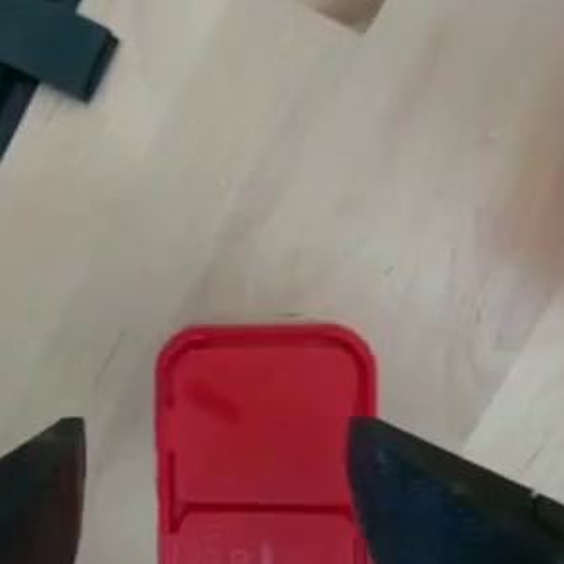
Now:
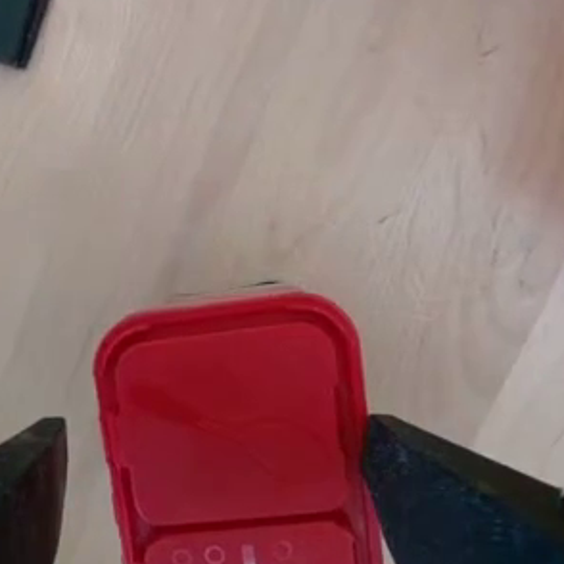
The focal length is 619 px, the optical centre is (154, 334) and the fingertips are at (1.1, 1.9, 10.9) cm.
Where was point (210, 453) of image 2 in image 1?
[246, 447]
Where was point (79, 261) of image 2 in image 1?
[116, 277]
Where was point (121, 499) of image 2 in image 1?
[165, 478]
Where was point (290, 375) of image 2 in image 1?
[318, 388]
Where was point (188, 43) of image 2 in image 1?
[235, 102]
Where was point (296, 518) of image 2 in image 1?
[310, 509]
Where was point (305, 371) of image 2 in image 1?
[332, 388]
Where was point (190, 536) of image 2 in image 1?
[220, 514]
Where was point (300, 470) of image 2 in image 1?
[317, 469]
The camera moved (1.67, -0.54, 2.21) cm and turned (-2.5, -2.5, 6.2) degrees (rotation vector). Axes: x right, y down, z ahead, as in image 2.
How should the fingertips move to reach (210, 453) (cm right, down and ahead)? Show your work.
Same point in image 1: (246, 447)
Lens distortion: small
With the camera's turn undone = (246, 447) rotated by (2.5, 2.5, -6.2) degrees = (283, 408)
Shift in x = 283 − 210 = 73 px
Pixels from centre = 283 − 154 = 129 px
Depth = (focal length × move right − pixels from centre × move ahead) / shift = (619 × 1.67 − 129 × 2.21) / 73 = (1033.73 − 285.09) / 73 = 748.64 / 73 = 10.3 cm
Right of the camera = (x − centre x) × depth / focal length = (210 − 154) × 10.3 / 619 = 0.9 cm
Down from the camera = (y − centre y) × depth / focal length = (453 − 334) × 10.3 / 619 = 2.0 cm
Offset = (right, down, depth) − fingertips = (0.9, 2.0, 10.3) − (1.1, 1.9, 10.9) = (-0.2, 0.1, -0.6) cm
Between the fingers? yes
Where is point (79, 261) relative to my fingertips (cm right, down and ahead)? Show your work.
Same point in image 1: (116, 277)
Lens distortion: small
With the camera's turn undone = (116, 277) rotated by (2.5, 2.5, -6.2) degrees = (135, 253)
Shift in x = 135 − 79 = 56 px
Pixels from centre = 135 − 154 = -19 px
Depth = (focal length × move right − pixels from centre × move ahead) / shift = (619 × 1.67 − (-19) × 2.21) / 56 = (1033.73 − (-41.99)) / 56 = 1075.72 / 56 = 19.2 cm
Right of the camera = (x − centre x) × depth / focal length = (79 − 154) × 19.2 / 619 = -2.3 cm
Down from the camera = (y − centre y) × depth / focal length = (261 − 334) × 19.2 / 619 = -2.3 cm
Offset = (right, down, depth) − fingertips = (-2.3, -2.3, 19.2) − (1.1, 1.9, 10.9) = (-3.4, -4.2, 8.3) cm
Between the fingers? no
